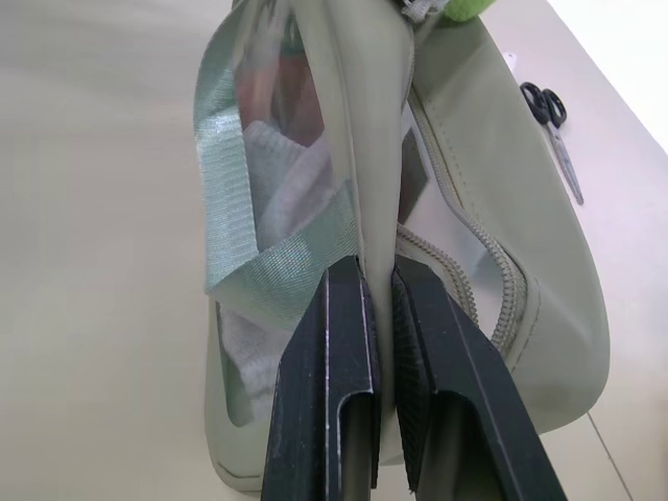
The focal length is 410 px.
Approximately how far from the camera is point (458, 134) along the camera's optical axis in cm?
13.6

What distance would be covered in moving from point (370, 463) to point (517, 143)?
107 millimetres

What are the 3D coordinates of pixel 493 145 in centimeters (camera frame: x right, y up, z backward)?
(5.2, 3.3, -12.9)

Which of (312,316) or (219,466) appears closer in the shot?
(312,316)

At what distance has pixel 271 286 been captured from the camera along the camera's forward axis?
122mm

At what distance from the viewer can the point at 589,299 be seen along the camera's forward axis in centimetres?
9.9

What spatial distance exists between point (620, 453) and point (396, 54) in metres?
0.307

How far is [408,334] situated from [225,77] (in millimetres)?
153

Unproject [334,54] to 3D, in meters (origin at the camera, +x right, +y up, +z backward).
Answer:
(0.002, 0.052, -0.110)

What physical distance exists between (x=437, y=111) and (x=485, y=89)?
1.7cm

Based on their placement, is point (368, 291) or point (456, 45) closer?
point (368, 291)

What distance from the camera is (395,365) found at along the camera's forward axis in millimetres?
73

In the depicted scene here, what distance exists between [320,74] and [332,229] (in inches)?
1.78

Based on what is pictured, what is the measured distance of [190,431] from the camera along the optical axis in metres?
0.189

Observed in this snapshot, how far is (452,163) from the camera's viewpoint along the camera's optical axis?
5.19 inches

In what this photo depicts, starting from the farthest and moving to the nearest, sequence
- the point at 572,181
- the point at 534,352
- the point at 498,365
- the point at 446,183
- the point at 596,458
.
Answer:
1. the point at 572,181
2. the point at 596,458
3. the point at 446,183
4. the point at 534,352
5. the point at 498,365

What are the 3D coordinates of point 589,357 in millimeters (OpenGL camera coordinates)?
(58, -24, -91)

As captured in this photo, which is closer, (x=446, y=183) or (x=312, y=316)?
(x=312, y=316)

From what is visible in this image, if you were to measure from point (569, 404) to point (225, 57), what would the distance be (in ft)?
0.581

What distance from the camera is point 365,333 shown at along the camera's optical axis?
66mm

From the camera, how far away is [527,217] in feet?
0.378

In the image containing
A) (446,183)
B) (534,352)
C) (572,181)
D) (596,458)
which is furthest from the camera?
(572,181)

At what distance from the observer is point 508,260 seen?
10.3 centimetres
